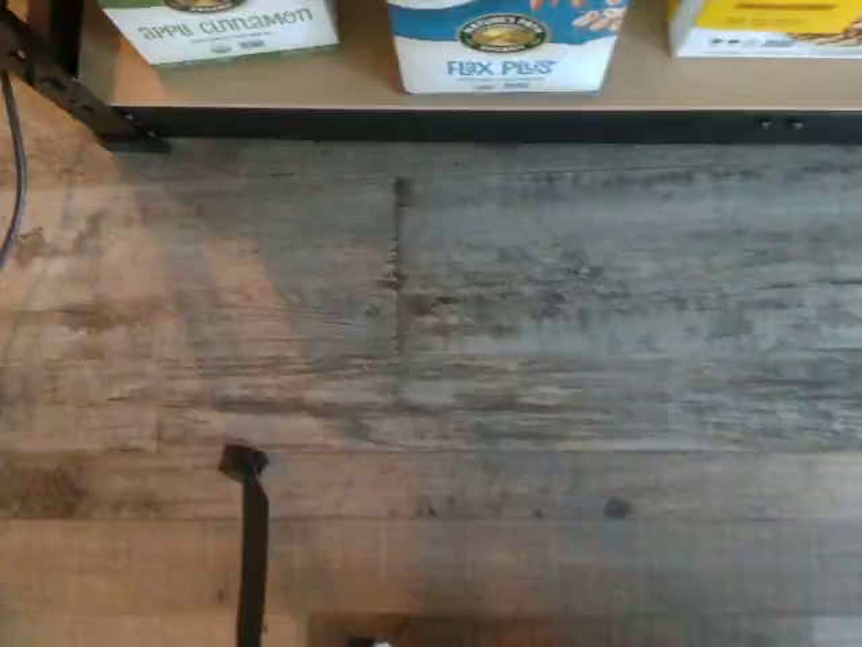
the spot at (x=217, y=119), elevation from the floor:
5.5 centimetres
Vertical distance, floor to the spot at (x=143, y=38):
12.6 centimetres
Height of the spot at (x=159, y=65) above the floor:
9.0 centimetres
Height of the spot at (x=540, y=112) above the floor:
6.6 centimetres
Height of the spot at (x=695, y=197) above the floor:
0.0 centimetres
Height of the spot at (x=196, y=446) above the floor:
0.0 centimetres
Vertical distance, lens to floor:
59.2 centimetres
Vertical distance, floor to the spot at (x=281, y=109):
7.7 centimetres
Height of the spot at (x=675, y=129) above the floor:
3.6 centimetres
